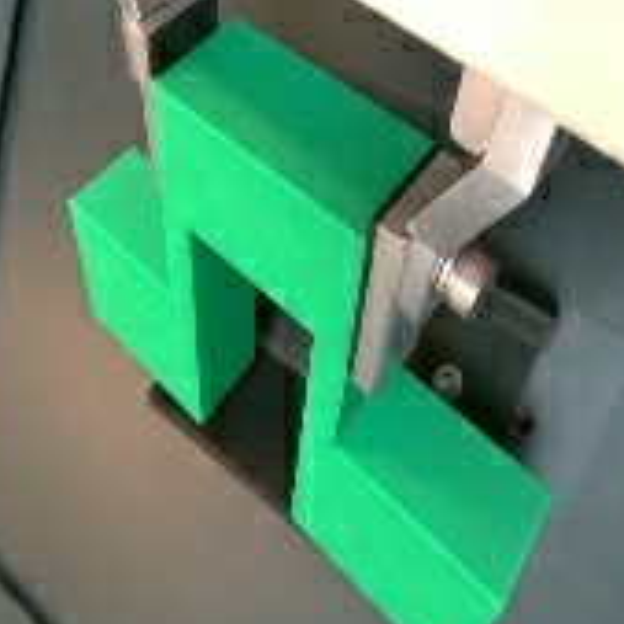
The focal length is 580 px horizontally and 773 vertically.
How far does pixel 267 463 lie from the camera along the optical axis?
0.208 meters

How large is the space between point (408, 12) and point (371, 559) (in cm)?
11.7

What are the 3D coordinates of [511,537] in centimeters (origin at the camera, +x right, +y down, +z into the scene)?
(4.9, 4.2, 14.7)

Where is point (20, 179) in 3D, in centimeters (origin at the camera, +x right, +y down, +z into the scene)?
(-15.2, -5.3, 29.0)

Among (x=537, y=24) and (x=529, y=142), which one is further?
(x=529, y=142)

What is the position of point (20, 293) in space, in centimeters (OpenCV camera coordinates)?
(-15.7, -0.8, 29.6)

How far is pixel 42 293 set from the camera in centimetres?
29.0

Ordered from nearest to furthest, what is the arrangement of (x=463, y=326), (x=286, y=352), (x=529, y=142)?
(x=529, y=142)
(x=463, y=326)
(x=286, y=352)

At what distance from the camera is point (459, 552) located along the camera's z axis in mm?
142

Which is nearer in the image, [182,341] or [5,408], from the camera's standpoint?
[182,341]

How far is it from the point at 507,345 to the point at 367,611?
9.7 cm

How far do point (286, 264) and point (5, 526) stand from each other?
27.0 centimetres

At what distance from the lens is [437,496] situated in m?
0.150

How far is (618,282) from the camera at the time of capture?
0.194 meters

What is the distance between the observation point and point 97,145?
27.0 cm

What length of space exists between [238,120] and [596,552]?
0.526 ft

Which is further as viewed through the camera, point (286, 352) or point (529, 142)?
point (286, 352)

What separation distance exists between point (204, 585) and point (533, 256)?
6.90 inches

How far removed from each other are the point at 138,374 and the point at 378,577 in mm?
150

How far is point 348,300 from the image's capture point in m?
0.126

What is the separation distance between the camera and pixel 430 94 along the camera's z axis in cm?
21.2

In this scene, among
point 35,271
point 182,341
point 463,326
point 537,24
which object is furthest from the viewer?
point 35,271

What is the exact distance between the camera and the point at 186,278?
0.545 feet
